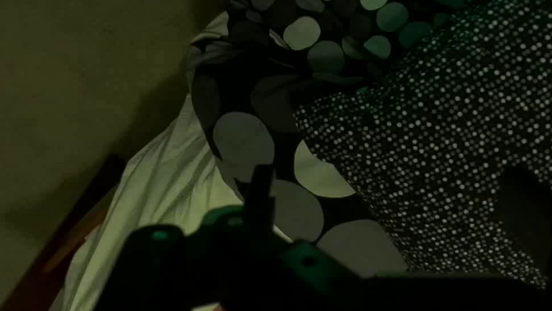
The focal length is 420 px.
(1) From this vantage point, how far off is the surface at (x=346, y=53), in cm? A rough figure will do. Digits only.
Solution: 56
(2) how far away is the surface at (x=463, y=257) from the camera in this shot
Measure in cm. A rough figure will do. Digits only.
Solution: 45
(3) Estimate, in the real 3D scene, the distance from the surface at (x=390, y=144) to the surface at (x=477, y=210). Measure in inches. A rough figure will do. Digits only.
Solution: 4
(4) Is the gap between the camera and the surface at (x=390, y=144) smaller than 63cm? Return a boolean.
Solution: true
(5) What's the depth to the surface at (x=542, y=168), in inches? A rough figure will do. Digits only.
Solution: 16
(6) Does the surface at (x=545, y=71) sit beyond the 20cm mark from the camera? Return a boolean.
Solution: true
